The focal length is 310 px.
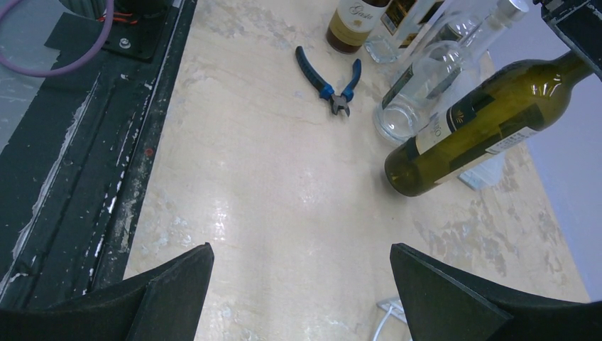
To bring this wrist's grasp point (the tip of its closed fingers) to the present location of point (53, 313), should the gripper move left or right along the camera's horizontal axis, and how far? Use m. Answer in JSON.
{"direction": "left", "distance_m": 0.042}

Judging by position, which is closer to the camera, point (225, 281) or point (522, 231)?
point (225, 281)

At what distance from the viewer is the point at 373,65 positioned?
1.972ft

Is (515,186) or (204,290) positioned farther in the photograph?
(515,186)

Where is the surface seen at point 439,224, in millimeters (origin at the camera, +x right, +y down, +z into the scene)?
(205, 77, 474)

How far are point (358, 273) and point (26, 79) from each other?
45.4 cm

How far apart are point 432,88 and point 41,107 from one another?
0.493m

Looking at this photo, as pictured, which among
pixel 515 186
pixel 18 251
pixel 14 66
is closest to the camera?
pixel 18 251

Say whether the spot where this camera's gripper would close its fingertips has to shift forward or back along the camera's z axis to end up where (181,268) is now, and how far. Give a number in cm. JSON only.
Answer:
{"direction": "back", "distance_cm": 3.9}

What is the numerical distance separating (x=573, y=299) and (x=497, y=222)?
16.9 cm

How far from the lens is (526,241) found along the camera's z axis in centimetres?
52.6

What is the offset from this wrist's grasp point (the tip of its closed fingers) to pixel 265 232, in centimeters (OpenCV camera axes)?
(-4.7, 3.5, 22.8)

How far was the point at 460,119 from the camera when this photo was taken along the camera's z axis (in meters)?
0.334

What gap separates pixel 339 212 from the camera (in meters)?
0.422

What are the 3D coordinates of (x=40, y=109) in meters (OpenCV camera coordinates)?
(-0.296, -0.072, 0.339)

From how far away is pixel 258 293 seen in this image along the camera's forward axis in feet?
1.113

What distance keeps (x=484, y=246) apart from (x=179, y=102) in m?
0.506

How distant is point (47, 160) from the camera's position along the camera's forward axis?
0.319m

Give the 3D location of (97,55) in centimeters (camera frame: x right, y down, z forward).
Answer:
(-27.1, -15.5, 39.5)

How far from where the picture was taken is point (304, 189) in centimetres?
42.0

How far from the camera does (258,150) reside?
0.422 m

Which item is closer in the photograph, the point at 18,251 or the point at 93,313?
the point at 93,313

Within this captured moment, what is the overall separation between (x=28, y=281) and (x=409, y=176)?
418mm

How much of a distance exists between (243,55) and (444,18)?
35.2 cm

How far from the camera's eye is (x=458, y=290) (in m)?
0.083

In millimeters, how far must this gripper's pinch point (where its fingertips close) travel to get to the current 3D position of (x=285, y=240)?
237

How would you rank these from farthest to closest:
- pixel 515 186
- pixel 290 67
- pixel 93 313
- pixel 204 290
1. pixel 515 186
2. pixel 290 67
3. pixel 204 290
4. pixel 93 313
